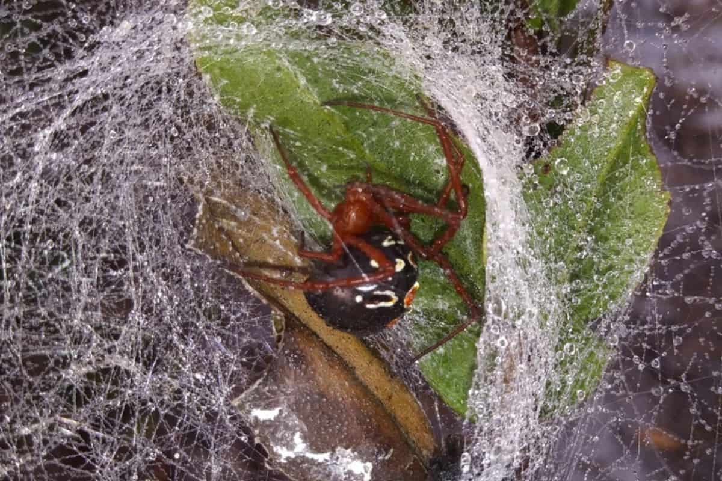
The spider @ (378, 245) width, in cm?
1.8cm
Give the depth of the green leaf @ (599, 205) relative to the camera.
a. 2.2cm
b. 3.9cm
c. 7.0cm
c.
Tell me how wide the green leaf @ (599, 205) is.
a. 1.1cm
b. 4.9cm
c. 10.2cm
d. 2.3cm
a.
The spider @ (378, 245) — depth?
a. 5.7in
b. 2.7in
b.
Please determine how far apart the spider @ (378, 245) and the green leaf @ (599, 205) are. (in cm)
1.8cm
